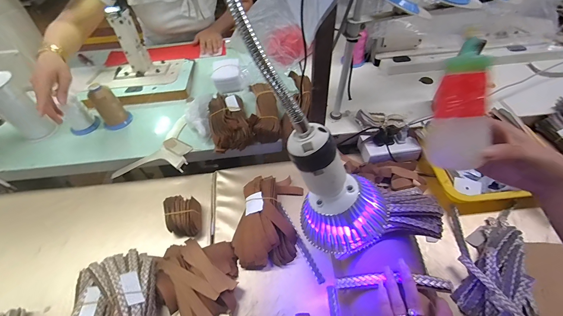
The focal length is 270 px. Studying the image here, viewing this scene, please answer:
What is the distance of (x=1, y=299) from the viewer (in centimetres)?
46.1

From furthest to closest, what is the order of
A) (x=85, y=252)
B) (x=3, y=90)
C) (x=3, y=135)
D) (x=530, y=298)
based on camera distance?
(x=3, y=135) > (x=3, y=90) > (x=85, y=252) > (x=530, y=298)

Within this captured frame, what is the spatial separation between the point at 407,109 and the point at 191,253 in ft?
1.900

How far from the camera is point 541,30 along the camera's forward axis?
30.95 inches

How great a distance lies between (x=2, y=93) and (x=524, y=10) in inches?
54.79

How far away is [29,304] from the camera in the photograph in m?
0.457

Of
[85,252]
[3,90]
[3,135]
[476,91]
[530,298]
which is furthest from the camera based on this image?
[3,135]

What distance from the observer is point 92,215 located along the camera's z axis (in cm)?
55.7

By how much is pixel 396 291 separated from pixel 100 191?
0.596m

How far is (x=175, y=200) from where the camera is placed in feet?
1.732

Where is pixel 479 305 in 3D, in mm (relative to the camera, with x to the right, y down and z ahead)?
(307, 230, 423)

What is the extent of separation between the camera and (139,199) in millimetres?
586

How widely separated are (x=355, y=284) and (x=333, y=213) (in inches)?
7.72

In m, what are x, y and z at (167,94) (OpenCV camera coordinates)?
(-0.302, -0.169, 0.718)

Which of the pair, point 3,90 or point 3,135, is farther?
point 3,135

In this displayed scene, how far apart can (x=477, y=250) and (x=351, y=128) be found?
1.112 feet

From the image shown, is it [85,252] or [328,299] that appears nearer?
[328,299]

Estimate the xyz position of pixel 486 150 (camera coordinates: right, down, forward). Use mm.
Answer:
(224, -8, 297)

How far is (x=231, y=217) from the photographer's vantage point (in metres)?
0.545

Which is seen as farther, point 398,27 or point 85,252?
point 398,27

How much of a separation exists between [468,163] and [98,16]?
0.933 metres

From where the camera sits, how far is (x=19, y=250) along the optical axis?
51.8 cm

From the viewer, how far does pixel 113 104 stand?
2.146 feet
